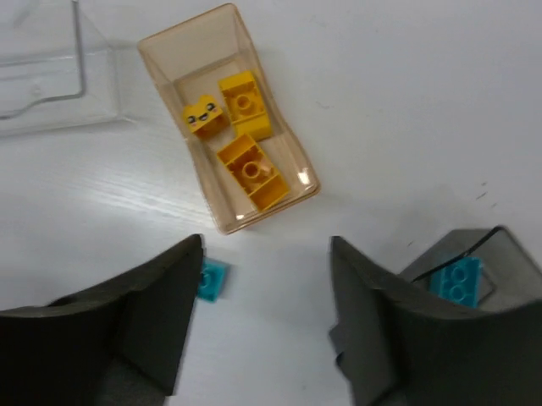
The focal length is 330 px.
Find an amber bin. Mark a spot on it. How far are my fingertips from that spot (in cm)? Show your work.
Where the fingertips would meet: pixel (265, 243), depth: about 14.9 cm
Amber bin: pixel (209, 46), depth: about 28.5 cm
Ahead = object depth - fingertip depth = 28.5 - 14.9 = 13.6 cm
Right of the fingertips: about -5.4 cm
Down from the fingertips: about -15.2 cm
Straight-line distance = sqrt(ahead^2 + right^2 + down^2) = sqrt(13.6^2 + (-5.4)^2 + (-15.2)^2) = 21.1 cm
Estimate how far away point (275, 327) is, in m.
0.296
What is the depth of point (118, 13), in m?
0.315
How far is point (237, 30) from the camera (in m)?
0.271
